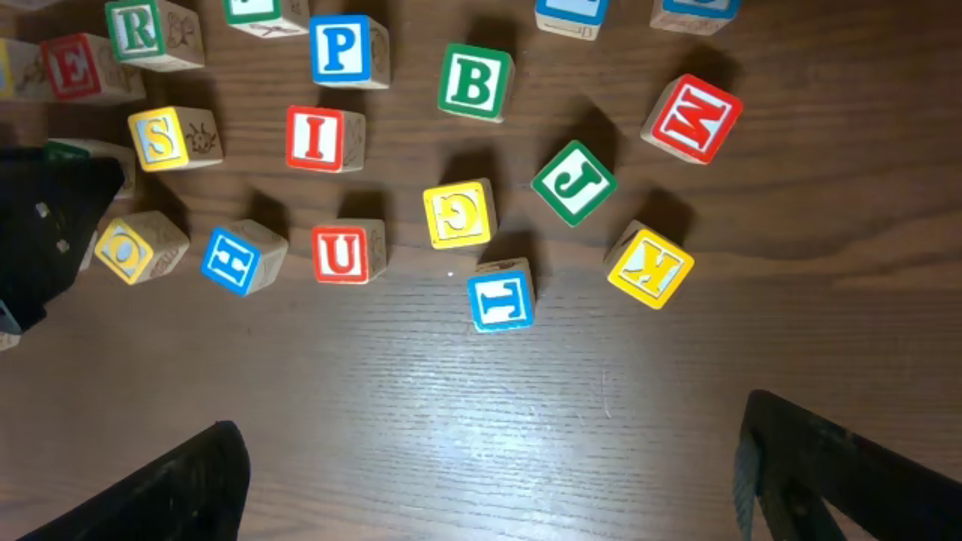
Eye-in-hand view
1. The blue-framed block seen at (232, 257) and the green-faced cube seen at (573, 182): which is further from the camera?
blue-framed block
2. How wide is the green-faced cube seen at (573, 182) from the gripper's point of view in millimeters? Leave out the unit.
29
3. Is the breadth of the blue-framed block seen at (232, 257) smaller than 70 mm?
yes
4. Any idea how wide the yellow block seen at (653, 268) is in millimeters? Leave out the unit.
31
